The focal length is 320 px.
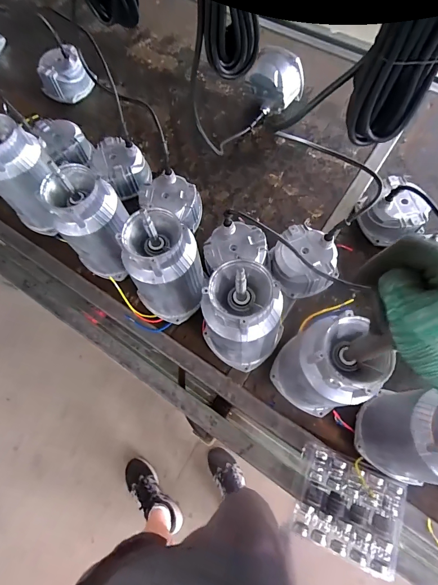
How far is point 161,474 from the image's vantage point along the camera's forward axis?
125.9 cm

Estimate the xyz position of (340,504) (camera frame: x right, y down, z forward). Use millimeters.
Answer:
(190, 330, 499)

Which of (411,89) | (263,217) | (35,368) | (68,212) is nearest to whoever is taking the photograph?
(411,89)

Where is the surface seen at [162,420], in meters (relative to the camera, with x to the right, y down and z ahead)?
(-0.233, 0.529, 1.325)

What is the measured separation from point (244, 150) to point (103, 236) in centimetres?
43.7

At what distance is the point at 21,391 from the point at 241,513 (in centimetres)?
136.2

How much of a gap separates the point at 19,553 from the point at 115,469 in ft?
1.692

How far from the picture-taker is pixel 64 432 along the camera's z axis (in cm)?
144.6

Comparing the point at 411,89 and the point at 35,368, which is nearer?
the point at 411,89

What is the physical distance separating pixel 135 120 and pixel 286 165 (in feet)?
1.365

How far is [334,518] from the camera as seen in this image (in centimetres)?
49.4

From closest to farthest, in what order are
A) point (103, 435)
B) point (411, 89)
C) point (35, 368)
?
point (411, 89)
point (103, 435)
point (35, 368)

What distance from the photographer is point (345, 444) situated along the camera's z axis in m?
0.545

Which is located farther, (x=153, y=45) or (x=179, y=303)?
(x=153, y=45)

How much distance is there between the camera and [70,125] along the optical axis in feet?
2.457

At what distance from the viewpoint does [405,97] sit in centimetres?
30.5

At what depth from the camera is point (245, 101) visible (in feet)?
2.853

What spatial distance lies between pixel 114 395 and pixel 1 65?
1253 millimetres

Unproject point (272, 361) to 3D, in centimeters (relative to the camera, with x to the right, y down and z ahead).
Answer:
(10.0, 12.8, 59.5)

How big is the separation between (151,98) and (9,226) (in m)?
0.503

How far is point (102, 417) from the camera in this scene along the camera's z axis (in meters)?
1.409

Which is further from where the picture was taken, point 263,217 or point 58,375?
point 58,375

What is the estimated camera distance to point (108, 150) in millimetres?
729
